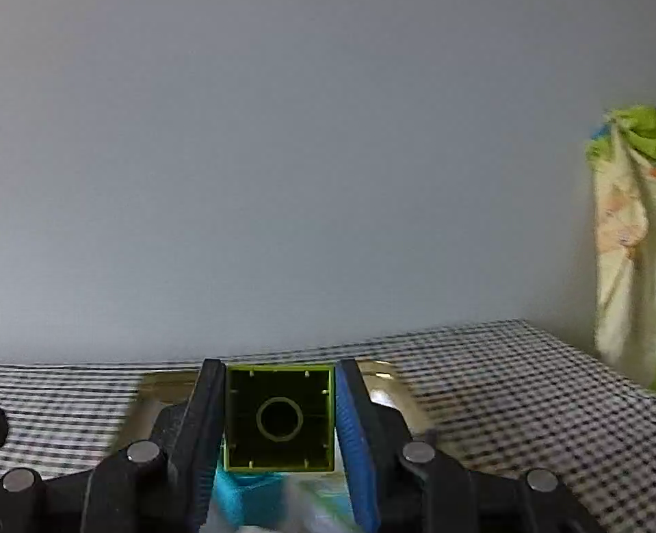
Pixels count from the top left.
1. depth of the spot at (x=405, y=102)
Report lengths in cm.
I'd say 47.3cm.
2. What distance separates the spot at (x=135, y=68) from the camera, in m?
Looks like 0.395m.
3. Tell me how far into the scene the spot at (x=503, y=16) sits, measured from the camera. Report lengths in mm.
About 473mm from the camera.
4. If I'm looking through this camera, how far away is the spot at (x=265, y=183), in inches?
18.0in.
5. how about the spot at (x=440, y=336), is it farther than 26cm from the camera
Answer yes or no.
Yes
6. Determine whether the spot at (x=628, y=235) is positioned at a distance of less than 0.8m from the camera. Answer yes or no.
Yes
